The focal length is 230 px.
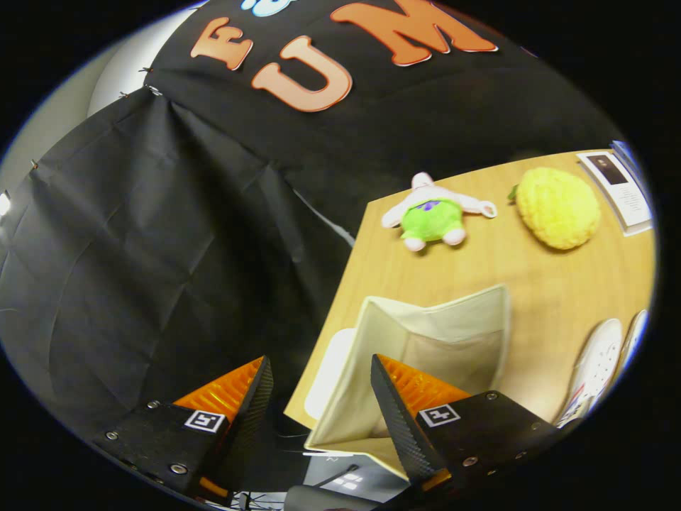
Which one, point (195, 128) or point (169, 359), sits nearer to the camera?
point (169, 359)

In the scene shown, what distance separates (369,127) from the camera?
0.689 meters

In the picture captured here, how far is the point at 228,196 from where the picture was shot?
90.9 cm

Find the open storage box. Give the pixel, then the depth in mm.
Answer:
(425, 341), 362 mm

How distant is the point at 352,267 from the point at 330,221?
614 mm

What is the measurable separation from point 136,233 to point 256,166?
0.630m

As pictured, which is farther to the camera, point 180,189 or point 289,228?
point 289,228

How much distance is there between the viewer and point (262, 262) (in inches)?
37.79

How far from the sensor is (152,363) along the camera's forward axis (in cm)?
51.7

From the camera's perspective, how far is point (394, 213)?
0.550 m

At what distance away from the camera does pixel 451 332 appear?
30.5 cm

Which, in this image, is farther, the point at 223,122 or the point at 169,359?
the point at 223,122

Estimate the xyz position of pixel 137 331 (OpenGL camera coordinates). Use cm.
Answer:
(-67.5, -29.1, -52.1)

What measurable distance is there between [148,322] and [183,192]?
58.8 centimetres

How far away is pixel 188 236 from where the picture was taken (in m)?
0.746

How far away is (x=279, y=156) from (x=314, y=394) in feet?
3.448

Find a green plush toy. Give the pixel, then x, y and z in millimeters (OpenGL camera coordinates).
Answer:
[434, 216], at (198, 93, -455)

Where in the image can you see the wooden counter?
(539, 284)

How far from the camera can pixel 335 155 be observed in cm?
86.7

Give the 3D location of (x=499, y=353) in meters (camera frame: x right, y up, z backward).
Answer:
(0.243, -0.160, -0.258)
